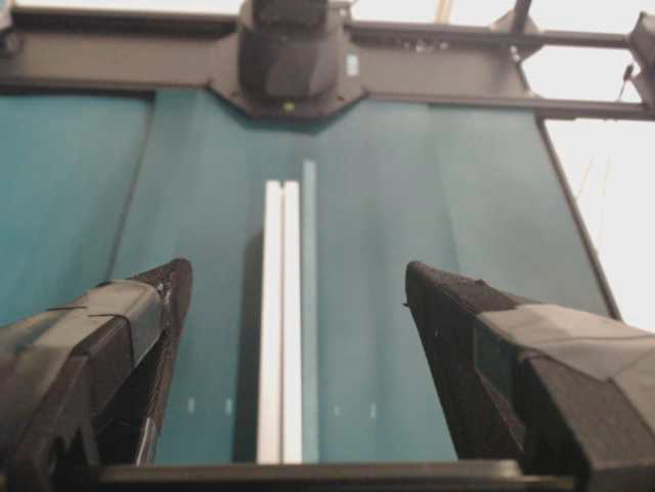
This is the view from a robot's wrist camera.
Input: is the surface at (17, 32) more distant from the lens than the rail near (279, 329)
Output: yes
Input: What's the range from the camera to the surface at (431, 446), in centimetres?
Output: Around 52.1 centimetres.
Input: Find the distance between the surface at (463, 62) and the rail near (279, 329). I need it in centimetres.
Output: Around 56.6 centimetres.
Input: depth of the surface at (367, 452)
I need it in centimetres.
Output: It's roughly 51.4 centimetres from the lens.
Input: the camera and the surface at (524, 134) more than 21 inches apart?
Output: yes
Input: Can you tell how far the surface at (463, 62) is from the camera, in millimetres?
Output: It's roughly 948 millimetres from the lens.
